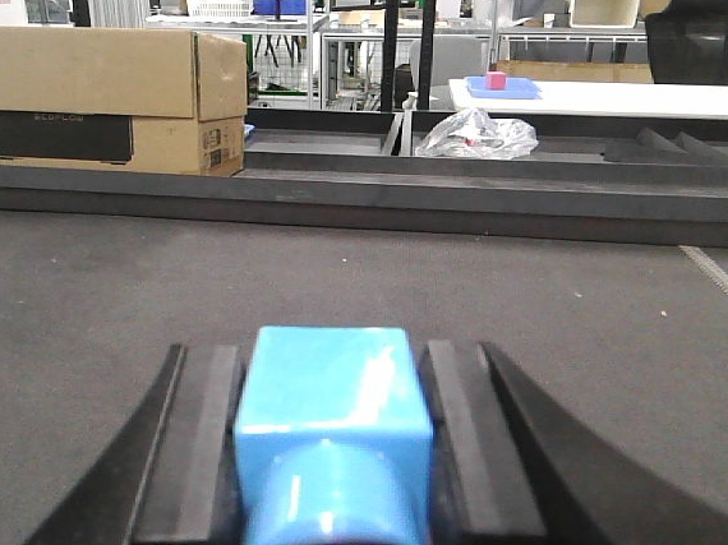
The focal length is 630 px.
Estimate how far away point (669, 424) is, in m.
0.57
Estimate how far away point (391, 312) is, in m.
0.77
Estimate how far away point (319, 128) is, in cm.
189.7
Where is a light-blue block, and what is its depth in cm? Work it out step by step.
Position in the image: (333, 424)
Edge pixels: (234, 435), (433, 435)
Apparent size = 433 − 234 = 199 px
Physical size ≈ 2.8 cm
Depth = focal length × physical size ÷ apparent size = 630 × 2.8 ÷ 199 = 8.9 cm
